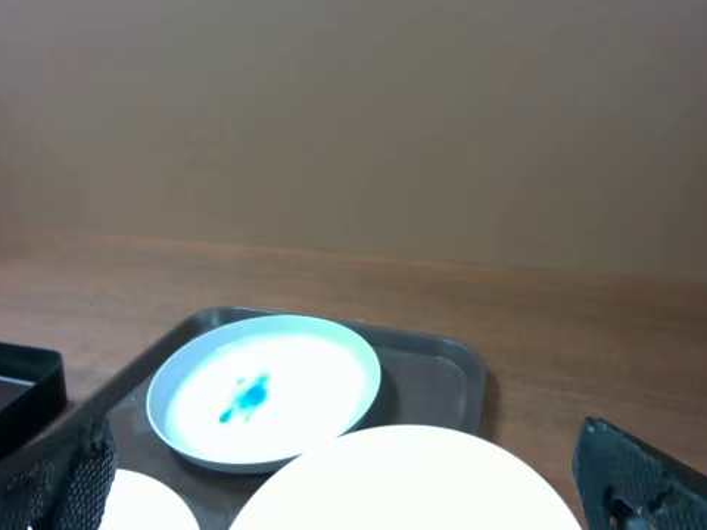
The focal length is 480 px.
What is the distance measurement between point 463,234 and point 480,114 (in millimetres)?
148

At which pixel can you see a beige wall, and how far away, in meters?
(349, 118), 0.586 meters

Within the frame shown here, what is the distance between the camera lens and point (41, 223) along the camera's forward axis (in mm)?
819

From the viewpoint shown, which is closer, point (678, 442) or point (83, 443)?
point (83, 443)

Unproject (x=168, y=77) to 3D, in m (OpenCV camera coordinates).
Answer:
(-0.248, -0.252, 0.633)

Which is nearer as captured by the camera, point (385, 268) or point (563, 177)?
point (563, 177)

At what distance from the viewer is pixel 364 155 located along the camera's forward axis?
0.599m

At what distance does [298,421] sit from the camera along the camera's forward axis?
0.359 meters

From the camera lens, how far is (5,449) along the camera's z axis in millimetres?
339

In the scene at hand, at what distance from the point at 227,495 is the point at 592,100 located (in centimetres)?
50.1

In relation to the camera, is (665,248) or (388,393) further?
(665,248)

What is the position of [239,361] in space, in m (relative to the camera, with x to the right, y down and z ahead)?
(-0.102, 0.086, 0.426)

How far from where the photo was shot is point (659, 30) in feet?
1.504

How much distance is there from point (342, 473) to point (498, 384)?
0.530 feet

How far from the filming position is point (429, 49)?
52.6 cm

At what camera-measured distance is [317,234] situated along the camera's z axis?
66.7 centimetres

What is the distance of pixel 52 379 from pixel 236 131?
0.386 metres

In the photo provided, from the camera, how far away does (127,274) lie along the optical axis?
62.5 cm
